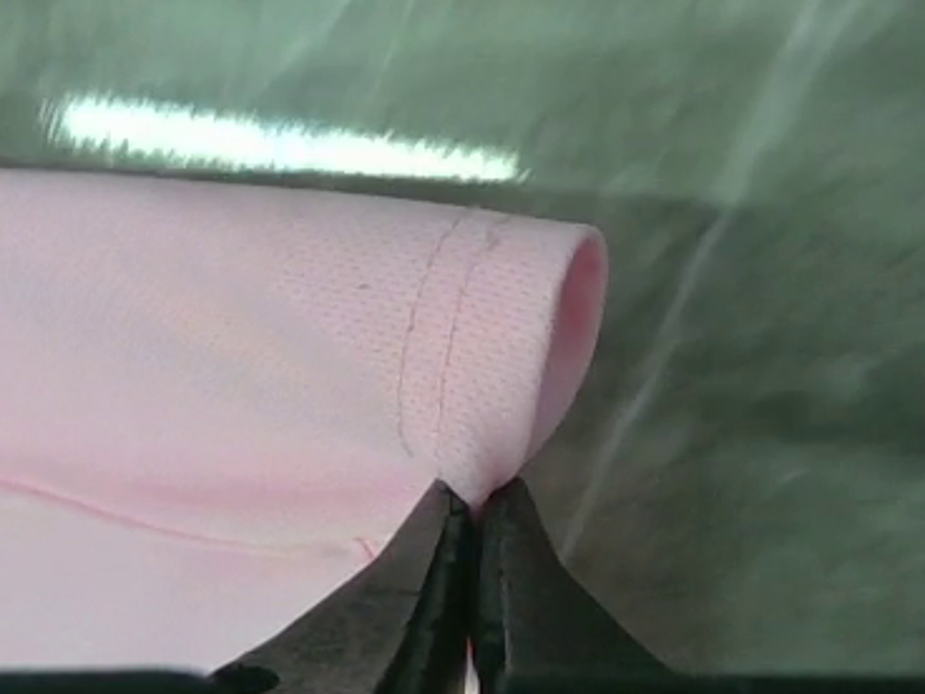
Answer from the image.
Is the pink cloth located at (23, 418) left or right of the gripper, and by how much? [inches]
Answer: 4.0 left
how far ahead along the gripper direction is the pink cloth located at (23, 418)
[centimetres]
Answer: 4.7
